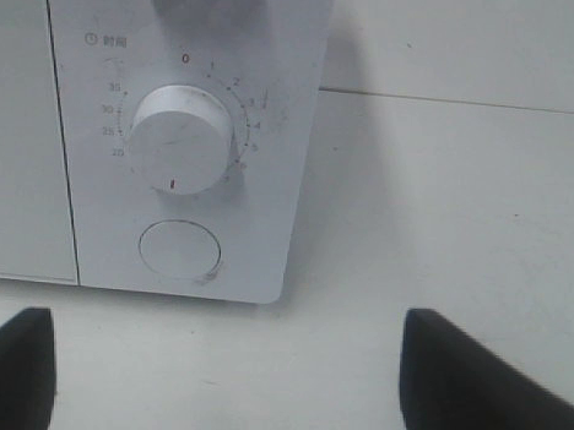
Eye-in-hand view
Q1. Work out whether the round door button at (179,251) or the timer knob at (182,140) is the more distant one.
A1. That's the round door button.

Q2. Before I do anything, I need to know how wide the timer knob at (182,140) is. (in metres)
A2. Just about 0.036 m.

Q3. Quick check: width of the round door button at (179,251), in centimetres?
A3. Around 3.5 cm, I'd say.

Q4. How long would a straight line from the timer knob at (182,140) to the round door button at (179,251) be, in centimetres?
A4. approx 7.0 cm

